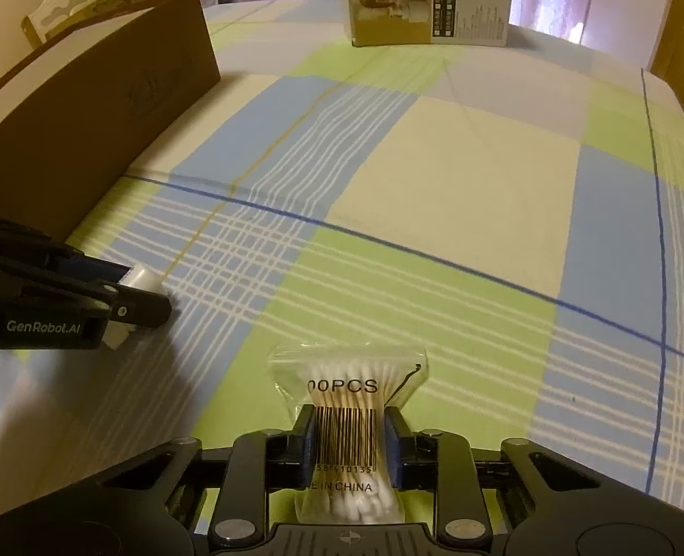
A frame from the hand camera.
**Seen from the camera, which is farther off, the printed carton at pixel (x=429, y=0) or the cardboard box at pixel (x=87, y=115)?
(A) the cardboard box
(B) the printed carton**
B

**Camera-to-plaid cloth at pixel (x=456, y=194) range?
(A) 24.4 cm
(B) 45.0 cm
(C) 7.2 cm
(D) 13.2 cm**
A

**Which object has the greater depth, the point at (x=286, y=42) or the white medicine bottle at pixel (x=143, y=278)?
(A) the point at (x=286, y=42)
(B) the white medicine bottle at pixel (x=143, y=278)**
A

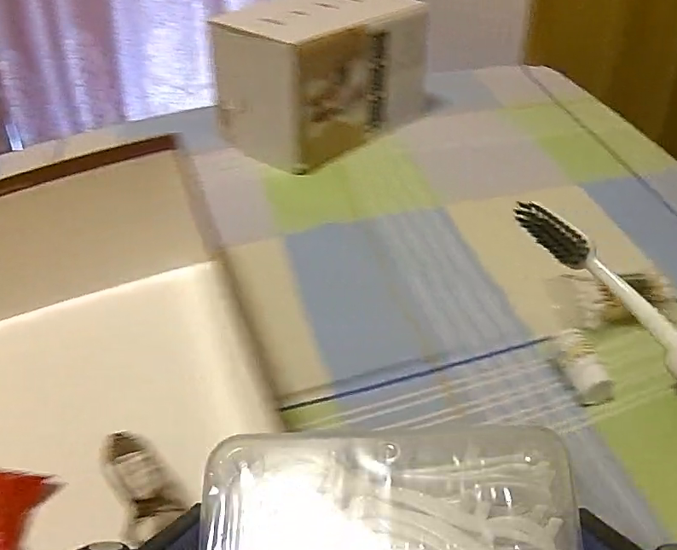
**Seen from the camera, which is farther off, the point at (x=414, y=121) or the white carton at pixel (x=318, y=74)?
(A) the white carton at pixel (x=318, y=74)
(B) the point at (x=414, y=121)**
B

**Camera-to-open white container at pixel (x=20, y=296) range?
(A) 44.5 cm
(B) 70.4 cm**
A

**Which object has the greater depth, the red packet at pixel (x=0, y=511) or the point at (x=626, y=63)?
(A) the red packet at pixel (x=0, y=511)
(B) the point at (x=626, y=63)**
B

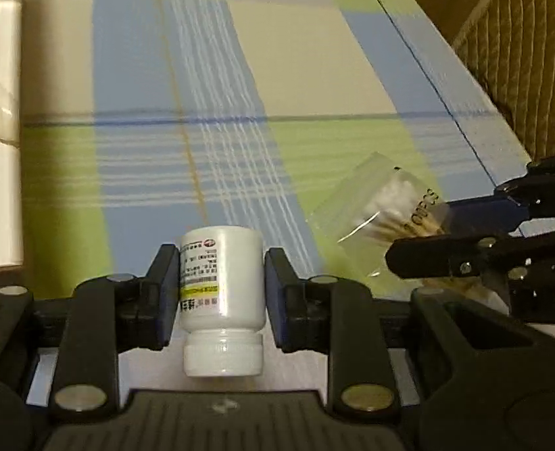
**Seen from the camera, which is farther off, the bag at pixel (x=379, y=207) or the white pill bottle at pixel (x=219, y=299)?
(A) the white pill bottle
(B) the bag**
B

**Camera-to-table at pixel (x=208, y=89) range?
(A) 41.1 cm
(B) 80.9 cm
(C) 20.9 cm**
A

**Which object has the greater depth, the point at (x=339, y=262) or the point at (x=278, y=64)?
(A) the point at (x=278, y=64)
(B) the point at (x=339, y=262)**
A

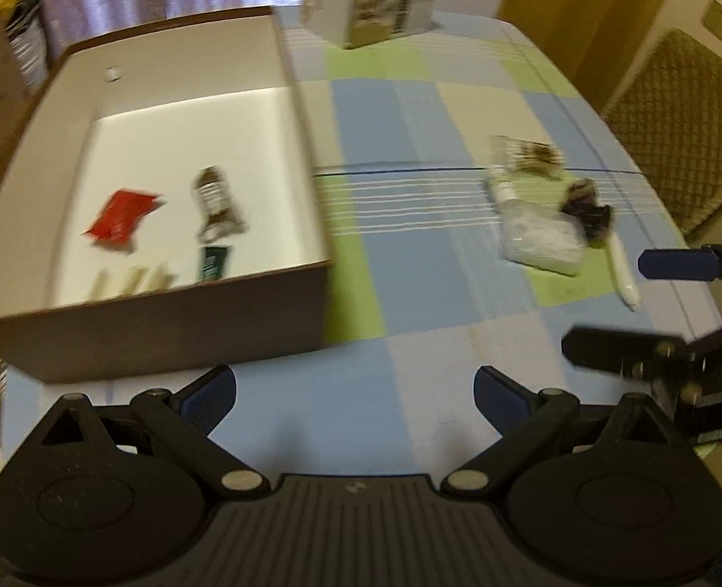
**Seen from the camera, which is farther off, the white pen-like stick at pixel (x=622, y=270) or the desk at pixel (x=415, y=118)?
(A) the white pen-like stick
(B) the desk**
B

**Camera-to-red sachet at pixel (x=122, y=214) range?
(A) 61.5 cm
(B) 29.4 cm
(C) 14.0 cm**
B

**Which object has the greater depth, the dark green sachet at pixel (x=214, y=263) or the point at (x=611, y=118)?
(A) the point at (x=611, y=118)
(B) the dark green sachet at pixel (x=214, y=263)**
A

